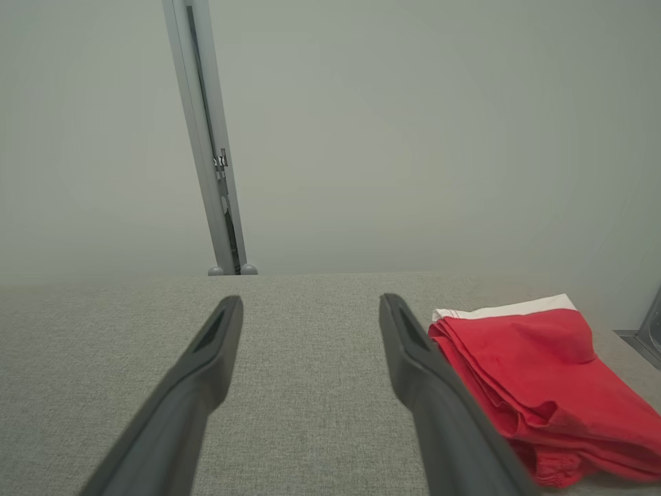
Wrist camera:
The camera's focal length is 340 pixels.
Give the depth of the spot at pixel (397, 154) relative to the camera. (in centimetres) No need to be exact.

69

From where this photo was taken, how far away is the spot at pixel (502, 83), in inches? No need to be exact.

25

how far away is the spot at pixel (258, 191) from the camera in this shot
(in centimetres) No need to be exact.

73

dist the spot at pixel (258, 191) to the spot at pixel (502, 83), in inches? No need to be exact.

19

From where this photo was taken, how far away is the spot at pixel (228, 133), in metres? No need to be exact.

0.68

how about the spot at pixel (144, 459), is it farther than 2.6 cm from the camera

yes

